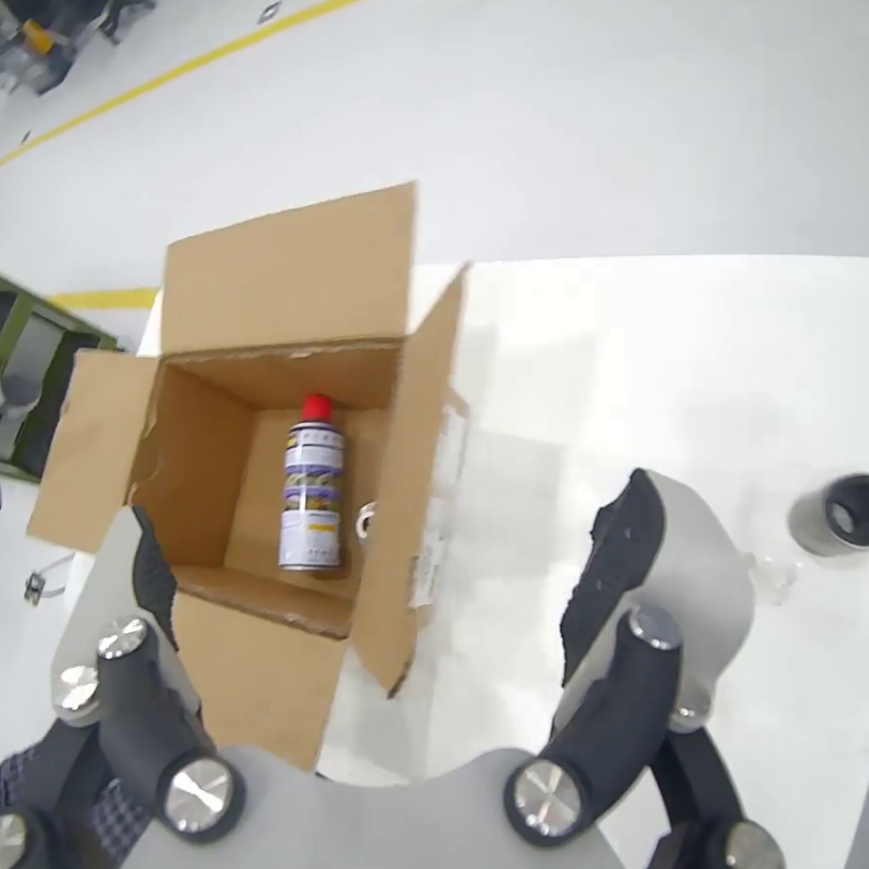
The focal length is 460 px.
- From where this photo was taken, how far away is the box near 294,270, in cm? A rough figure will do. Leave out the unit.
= 40
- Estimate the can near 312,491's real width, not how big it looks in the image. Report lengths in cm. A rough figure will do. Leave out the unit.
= 6
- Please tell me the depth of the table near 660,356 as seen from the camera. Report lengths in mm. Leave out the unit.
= 424
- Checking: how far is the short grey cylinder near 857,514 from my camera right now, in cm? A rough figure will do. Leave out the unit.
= 29
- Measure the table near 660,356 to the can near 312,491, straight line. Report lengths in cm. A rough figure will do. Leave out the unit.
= 37
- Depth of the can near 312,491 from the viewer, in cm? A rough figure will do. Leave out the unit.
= 49
